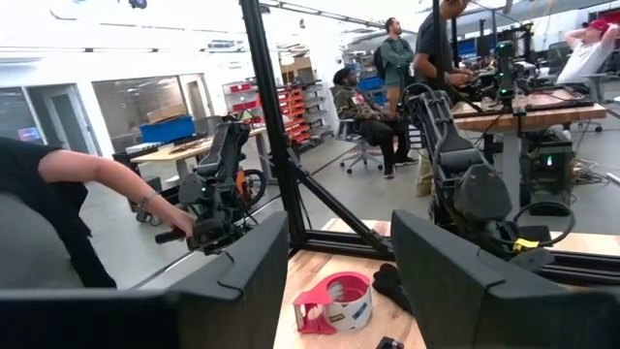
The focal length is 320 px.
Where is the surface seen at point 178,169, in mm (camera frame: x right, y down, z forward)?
(-1351, -25, 3247)

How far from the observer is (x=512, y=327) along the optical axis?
5.1cm

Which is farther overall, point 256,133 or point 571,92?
point 256,133

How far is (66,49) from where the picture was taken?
4.199 metres

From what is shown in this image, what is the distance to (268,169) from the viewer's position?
427.1cm

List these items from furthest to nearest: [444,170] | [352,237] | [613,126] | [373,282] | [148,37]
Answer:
[148,37], [613,126], [352,237], [373,282], [444,170]

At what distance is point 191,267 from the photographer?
2485 mm

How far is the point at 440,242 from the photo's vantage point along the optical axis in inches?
3.03

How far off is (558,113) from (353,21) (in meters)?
4.345

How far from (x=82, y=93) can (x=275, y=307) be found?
541.0 cm

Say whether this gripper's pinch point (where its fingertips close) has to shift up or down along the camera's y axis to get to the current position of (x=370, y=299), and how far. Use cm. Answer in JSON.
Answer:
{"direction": "down", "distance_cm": 19.4}

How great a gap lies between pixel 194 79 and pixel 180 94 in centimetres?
31.3

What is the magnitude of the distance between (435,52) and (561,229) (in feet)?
4.661

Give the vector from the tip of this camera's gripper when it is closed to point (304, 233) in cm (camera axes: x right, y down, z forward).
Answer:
(-2.1, 13.8, 68.8)

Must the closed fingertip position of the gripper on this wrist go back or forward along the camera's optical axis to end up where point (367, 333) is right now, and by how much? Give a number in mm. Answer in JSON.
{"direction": "forward", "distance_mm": 387}

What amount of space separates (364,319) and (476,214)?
244mm

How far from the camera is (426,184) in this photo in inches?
118.38

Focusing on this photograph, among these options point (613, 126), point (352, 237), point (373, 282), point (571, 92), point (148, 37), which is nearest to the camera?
point (373, 282)

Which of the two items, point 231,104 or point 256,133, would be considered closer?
point 256,133

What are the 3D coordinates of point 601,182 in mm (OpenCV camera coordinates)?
(2394, 92, 2542)

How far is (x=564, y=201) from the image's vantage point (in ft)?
7.207

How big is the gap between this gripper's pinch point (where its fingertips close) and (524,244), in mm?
424

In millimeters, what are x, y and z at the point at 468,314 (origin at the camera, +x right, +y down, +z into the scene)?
(32, 29, 63)

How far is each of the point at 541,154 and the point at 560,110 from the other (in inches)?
23.78

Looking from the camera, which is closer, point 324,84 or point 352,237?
point 352,237

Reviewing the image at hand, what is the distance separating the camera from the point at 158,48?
186.32 inches

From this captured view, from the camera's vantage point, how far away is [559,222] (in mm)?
2086
